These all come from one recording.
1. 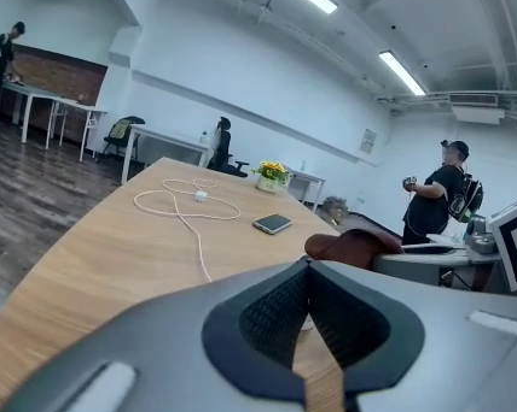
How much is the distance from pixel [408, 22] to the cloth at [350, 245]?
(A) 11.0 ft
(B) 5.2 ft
A
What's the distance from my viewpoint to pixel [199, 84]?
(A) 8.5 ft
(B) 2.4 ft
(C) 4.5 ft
A
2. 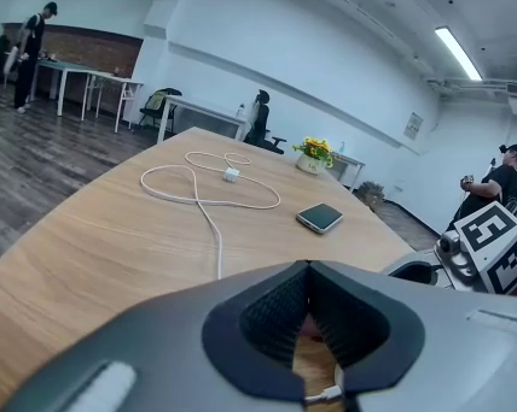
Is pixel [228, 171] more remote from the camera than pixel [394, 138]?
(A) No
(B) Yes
A
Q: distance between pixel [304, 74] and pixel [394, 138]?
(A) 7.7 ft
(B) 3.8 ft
A
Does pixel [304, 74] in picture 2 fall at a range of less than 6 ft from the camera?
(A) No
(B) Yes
A
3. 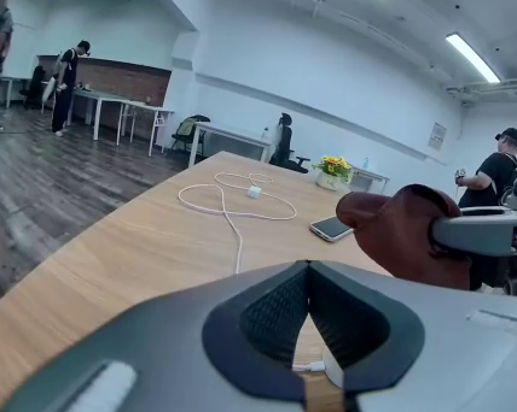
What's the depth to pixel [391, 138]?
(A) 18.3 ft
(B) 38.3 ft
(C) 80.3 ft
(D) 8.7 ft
D
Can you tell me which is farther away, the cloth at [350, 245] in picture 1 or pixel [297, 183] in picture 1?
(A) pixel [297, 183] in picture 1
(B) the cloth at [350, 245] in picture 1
A
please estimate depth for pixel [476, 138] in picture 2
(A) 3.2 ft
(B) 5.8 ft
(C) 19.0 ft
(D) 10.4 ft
B
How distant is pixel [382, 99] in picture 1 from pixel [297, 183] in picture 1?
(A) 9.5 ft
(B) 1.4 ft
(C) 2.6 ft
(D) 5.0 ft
A
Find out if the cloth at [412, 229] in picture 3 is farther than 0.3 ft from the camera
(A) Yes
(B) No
A
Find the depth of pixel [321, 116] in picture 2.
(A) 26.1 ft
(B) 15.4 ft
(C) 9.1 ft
C
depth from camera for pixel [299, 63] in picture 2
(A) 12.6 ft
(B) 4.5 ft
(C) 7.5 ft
C
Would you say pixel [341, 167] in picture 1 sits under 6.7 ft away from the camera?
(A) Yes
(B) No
B
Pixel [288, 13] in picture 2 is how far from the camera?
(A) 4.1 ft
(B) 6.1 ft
B
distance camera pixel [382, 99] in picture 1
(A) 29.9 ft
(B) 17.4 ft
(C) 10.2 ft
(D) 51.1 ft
C
